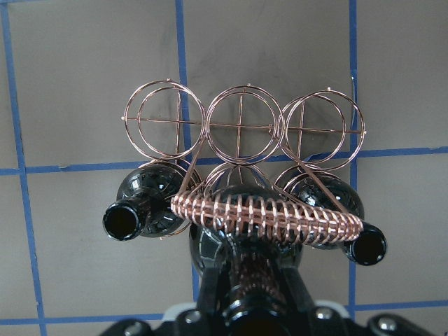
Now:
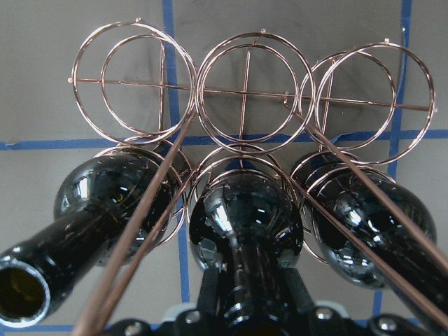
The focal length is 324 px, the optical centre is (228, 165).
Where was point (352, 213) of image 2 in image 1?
[309, 198]
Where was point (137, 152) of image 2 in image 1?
[166, 165]
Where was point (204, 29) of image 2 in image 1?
[209, 81]
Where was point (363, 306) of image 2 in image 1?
[340, 294]
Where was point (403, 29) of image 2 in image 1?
[352, 77]
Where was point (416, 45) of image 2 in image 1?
[362, 88]
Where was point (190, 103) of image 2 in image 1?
[202, 131]
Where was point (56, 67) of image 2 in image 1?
[100, 110]
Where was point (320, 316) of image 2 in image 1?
on the gripper
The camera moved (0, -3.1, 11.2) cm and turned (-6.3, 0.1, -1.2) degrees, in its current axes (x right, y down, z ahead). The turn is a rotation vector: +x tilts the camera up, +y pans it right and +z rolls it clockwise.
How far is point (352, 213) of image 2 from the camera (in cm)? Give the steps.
Same point in image 1: (309, 198)
Lens distortion: small
Without the rotation = (309, 198) rotated by (6.3, -0.1, 1.2) degrees = (308, 164)
Parallax in y = 164 − 213 = -49 px
Pixels from centre = 164 − 165 = -1 px
Depth = (focal length × move down − pixels from centre × move ahead) / parallax = (324 × (-3.1) − (-1) × 11.2) / (-49) = (-1004.4 − (-11.2)) / (-49) = -993.2 / (-49) = 20.3 cm
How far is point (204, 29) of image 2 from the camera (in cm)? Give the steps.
Same point in image 1: (209, 81)
Lens distortion: small
Without the rotation = (209, 81) rotated by (6.3, -0.1, 1.2) degrees = (210, 41)
Parallax in y = 41 − 29 = 12 px
Pixels from centre = 41 − 165 = -124 px
Depth = (focal length × move down − pixels from centre × move ahead) / parallax = (324 × (-3.1) − (-124) × 11.2) / 12 = (-1004.4 − (-1388.8)) / 12 = 384.4 / 12 = 32.0 cm
